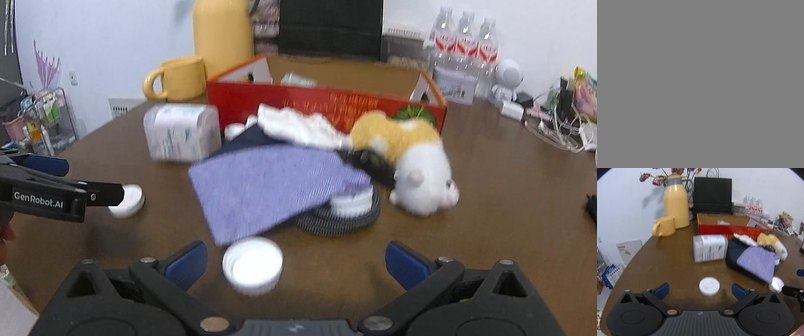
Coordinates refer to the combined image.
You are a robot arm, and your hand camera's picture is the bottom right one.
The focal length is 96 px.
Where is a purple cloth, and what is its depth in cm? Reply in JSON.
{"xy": [757, 262], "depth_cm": 21.2}
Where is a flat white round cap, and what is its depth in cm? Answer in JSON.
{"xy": [709, 288], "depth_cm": 18.1}
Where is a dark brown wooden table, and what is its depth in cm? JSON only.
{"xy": [664, 261], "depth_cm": 26.7}
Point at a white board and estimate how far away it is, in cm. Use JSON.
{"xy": [629, 249], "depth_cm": 86.6}
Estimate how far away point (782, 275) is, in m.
0.206
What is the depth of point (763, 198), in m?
0.576
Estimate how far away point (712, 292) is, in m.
0.174
